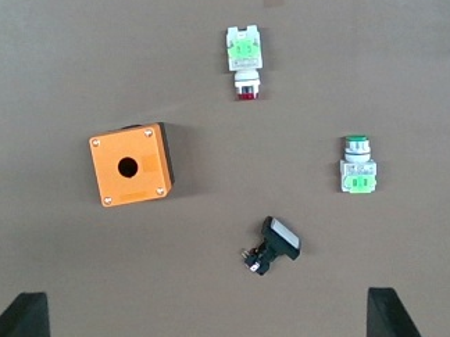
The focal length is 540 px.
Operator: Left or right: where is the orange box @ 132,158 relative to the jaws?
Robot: left
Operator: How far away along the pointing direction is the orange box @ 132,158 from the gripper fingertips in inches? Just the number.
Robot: 16.3
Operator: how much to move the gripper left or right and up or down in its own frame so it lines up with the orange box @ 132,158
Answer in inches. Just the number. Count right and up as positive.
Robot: [-4.4, -1.5]
